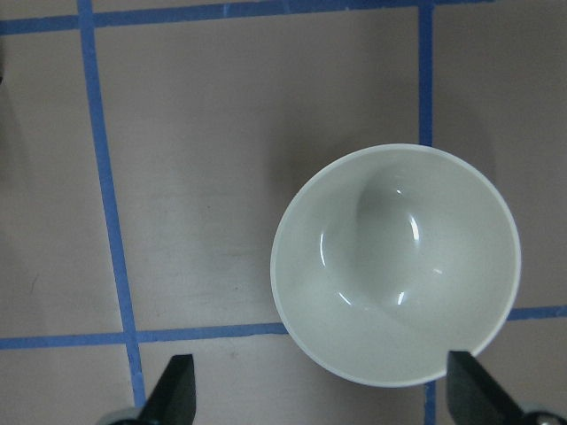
Query: teleop here, will the bowl at (396, 261) fit between the pads at 200 millimetres open? Write 1 for yes and 0 for no.
Result: 1
Query: How far from the camera would you say the bowl at (396, 261) is?
Result: 319 millimetres.
